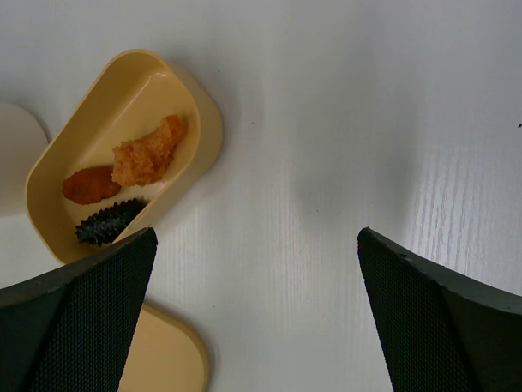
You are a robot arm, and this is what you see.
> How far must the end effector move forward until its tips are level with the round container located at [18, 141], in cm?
Estimated 14.4 centimetres.
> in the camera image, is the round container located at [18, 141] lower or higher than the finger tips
In the camera image, the round container located at [18, 141] appears higher than the finger tips.
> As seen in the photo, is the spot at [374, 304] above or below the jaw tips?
In the photo, the spot at [374, 304] is below the jaw tips.
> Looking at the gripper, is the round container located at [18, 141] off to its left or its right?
That's left.
